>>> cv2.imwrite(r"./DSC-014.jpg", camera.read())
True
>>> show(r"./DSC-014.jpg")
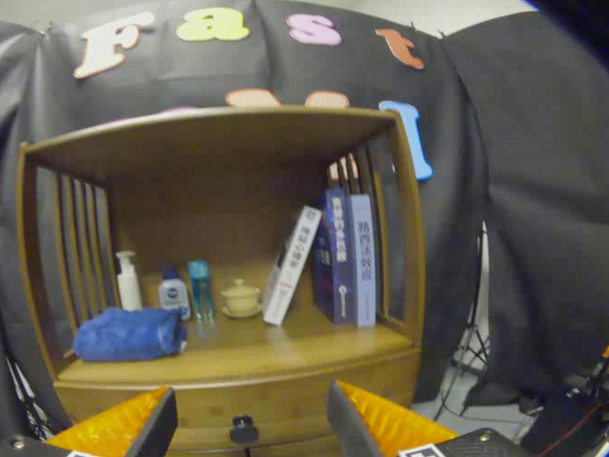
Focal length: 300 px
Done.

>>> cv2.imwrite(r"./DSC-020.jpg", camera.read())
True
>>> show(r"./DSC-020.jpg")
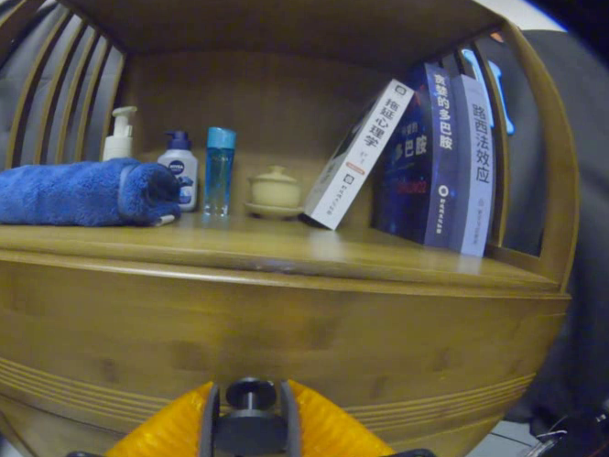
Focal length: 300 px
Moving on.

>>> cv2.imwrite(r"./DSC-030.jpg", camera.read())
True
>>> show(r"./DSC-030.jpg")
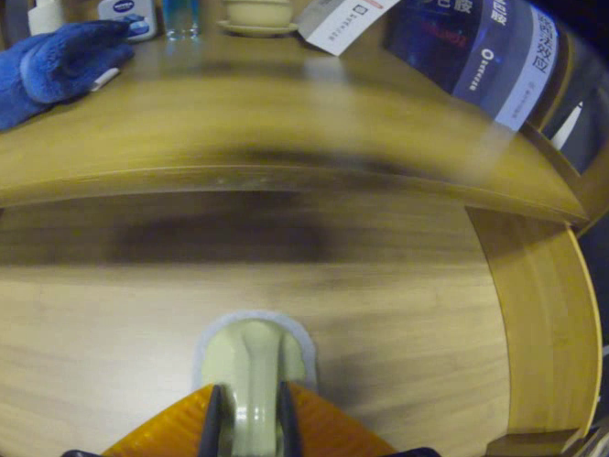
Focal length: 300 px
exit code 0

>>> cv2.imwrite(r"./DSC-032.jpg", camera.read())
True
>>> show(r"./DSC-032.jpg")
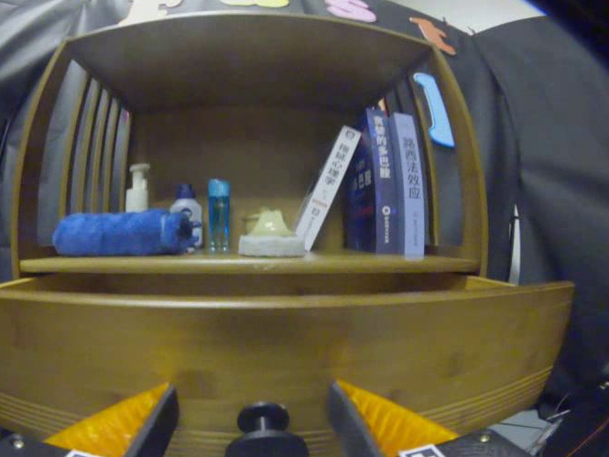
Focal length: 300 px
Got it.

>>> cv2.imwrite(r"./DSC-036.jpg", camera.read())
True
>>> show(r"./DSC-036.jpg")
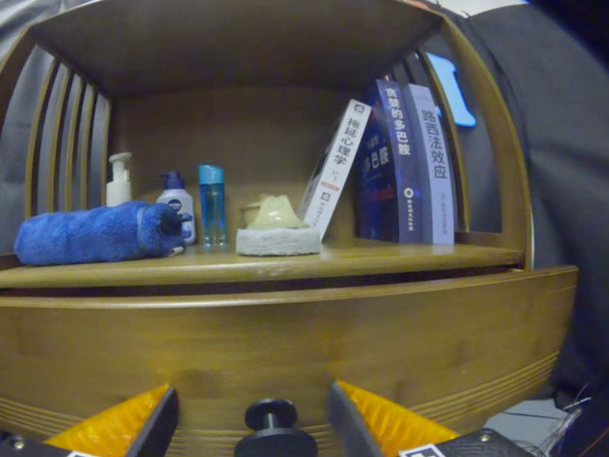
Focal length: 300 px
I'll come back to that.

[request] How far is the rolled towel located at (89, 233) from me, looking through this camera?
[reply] 21.6 cm
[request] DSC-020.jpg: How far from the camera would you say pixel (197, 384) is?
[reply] 12.7 cm
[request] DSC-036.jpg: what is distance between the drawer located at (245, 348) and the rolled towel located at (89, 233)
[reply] 19.1 cm
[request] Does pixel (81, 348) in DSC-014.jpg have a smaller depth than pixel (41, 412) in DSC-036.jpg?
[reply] no
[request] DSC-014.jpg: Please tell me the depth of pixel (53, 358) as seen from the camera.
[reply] 25.9 cm
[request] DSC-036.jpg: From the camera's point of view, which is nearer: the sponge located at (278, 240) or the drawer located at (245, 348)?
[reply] the drawer
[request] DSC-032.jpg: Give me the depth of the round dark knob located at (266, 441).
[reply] 10.0 cm
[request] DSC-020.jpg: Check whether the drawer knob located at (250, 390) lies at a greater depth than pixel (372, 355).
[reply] no
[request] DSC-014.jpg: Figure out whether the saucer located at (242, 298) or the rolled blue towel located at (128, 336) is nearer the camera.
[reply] the rolled blue towel
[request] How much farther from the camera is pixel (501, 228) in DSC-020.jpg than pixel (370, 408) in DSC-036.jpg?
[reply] 17.8 cm
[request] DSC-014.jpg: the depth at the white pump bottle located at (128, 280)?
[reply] 52.8 cm
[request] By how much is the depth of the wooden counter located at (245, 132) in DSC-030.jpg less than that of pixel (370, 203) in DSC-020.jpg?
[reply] 38.9 cm
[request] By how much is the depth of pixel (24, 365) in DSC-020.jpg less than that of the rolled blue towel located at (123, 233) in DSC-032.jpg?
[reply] 18.4 cm
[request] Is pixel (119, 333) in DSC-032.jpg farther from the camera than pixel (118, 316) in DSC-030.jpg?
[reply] no
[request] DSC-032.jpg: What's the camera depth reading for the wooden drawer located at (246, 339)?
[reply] 13.7 cm
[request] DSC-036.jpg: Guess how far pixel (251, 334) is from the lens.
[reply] 13.7 cm
